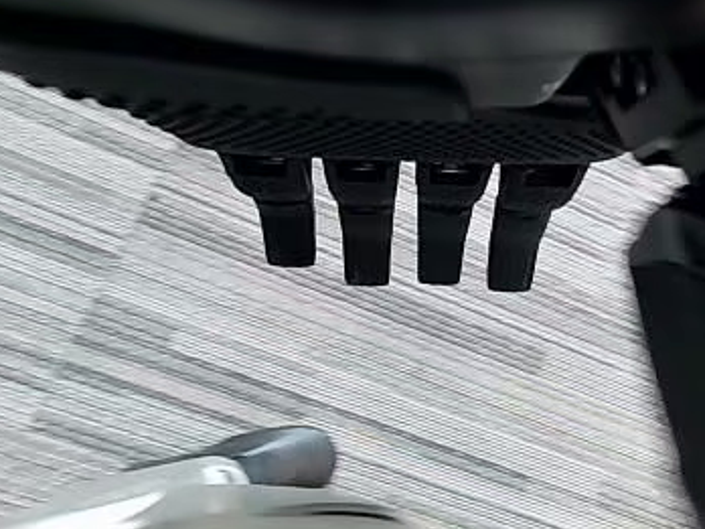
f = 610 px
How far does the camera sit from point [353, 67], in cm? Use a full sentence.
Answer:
Point [353, 67] lies at roughly 6.3 centimeters from the camera.
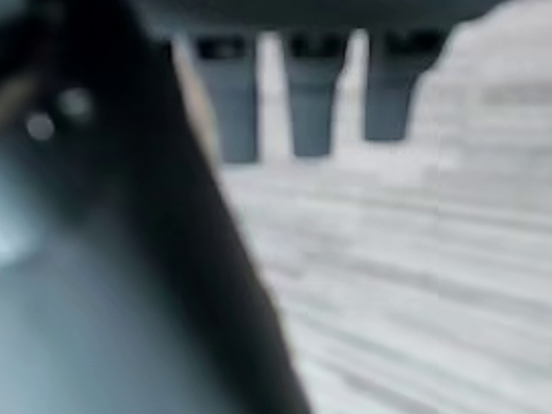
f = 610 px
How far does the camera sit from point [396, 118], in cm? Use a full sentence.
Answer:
Point [396, 118] lies at roughly 13.5 centimeters from the camera.
